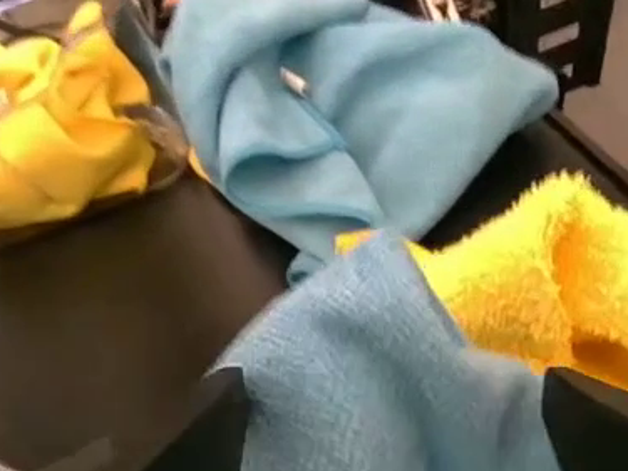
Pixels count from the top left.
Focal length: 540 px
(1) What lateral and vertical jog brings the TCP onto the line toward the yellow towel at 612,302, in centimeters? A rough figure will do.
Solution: It needs 6 cm to the right and 1 cm up.
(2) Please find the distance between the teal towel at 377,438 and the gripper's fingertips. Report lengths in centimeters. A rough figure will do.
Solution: Around 1 cm to the teal towel at 377,438.
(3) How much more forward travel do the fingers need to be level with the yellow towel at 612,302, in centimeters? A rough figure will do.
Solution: It's 4 cm.
